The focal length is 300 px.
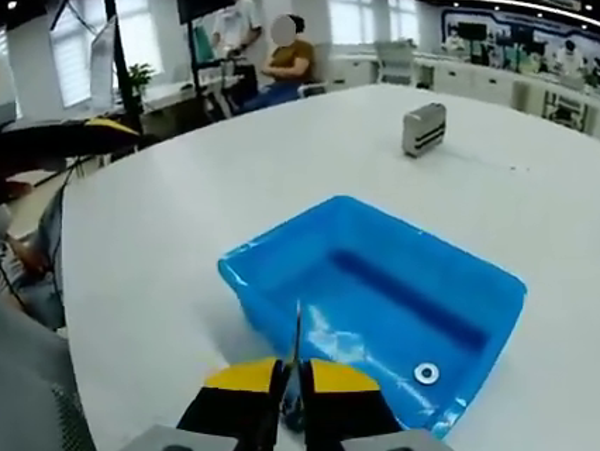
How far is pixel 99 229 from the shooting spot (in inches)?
13.71

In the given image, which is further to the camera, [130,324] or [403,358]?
[130,324]

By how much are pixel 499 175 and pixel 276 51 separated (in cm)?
209.5

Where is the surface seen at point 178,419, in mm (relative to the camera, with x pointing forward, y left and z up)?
(146, 75, -123)

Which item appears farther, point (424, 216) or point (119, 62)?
point (119, 62)

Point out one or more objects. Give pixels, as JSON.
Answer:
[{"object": "tweezers", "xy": [296, 348]}]

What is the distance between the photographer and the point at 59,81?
8.259 feet

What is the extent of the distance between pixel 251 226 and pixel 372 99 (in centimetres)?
69.1

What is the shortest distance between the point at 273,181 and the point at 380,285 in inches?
9.14

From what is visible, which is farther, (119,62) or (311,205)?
(119,62)

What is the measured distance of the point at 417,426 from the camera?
0.130 meters

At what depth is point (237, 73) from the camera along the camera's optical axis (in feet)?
7.055

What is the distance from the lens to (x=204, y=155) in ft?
1.737

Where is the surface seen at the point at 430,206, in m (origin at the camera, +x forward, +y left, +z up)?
(0.318, -0.150, 0.021)

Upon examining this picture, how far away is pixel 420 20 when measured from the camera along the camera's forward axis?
4.964 metres

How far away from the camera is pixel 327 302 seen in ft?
0.719

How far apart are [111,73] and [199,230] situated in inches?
21.63

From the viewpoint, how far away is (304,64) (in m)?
1.916
